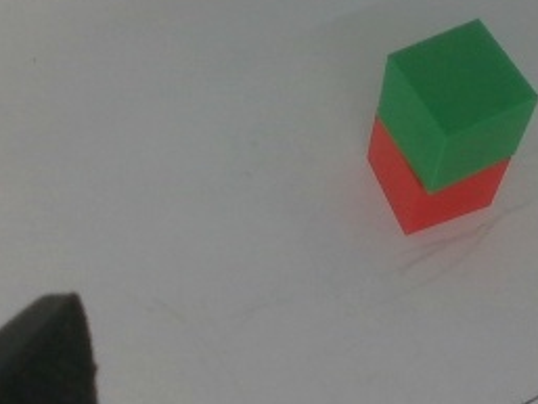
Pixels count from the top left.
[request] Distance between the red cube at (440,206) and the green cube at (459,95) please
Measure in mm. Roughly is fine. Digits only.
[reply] 87
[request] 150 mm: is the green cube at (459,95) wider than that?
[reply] no
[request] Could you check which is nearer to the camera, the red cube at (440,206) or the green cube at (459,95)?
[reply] green cube
